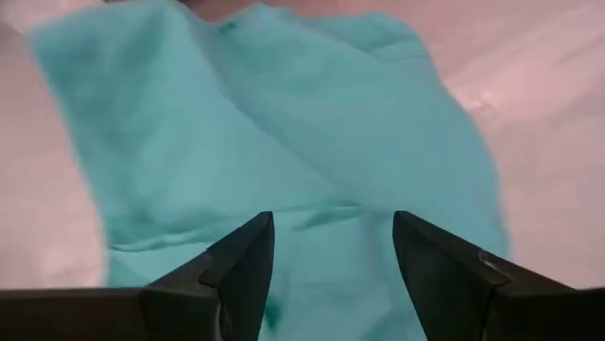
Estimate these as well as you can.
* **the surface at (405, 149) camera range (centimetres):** 21
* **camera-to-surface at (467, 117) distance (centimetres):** 22
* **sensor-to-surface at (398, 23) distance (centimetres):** 23
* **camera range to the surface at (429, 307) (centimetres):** 8
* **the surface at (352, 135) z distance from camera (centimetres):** 22
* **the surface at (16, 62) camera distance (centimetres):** 27
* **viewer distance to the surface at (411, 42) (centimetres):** 23
